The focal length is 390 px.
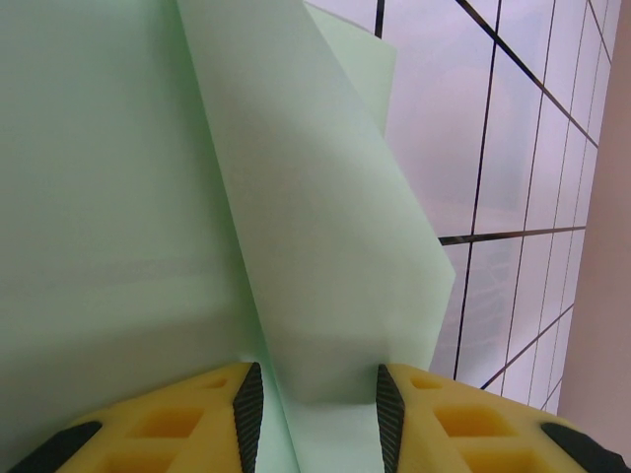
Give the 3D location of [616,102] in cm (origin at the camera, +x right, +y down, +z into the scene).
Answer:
(40.6, -18.2, 51.7)

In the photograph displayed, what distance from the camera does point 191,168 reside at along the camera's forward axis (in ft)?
0.264

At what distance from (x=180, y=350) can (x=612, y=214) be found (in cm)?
63.3

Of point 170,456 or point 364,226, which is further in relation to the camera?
point 364,226

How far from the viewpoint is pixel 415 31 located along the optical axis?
136 millimetres

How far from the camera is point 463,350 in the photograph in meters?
0.216

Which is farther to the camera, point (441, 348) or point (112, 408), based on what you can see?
point (441, 348)

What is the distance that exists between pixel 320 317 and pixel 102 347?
0.044 meters

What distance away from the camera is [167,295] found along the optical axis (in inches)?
3.15

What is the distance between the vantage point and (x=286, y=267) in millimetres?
83

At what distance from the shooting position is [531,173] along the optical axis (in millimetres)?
272

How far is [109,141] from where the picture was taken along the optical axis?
0.068 meters

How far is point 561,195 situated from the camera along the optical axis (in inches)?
13.96

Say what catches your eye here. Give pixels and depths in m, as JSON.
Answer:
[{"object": "paper", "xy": [315, 246], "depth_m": 0.082}]

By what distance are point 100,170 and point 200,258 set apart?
27mm

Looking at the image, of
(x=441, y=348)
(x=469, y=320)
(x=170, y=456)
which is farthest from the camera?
(x=469, y=320)

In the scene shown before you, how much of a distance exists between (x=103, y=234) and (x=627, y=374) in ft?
2.262

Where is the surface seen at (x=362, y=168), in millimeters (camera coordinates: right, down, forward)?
(10, -15, 82)
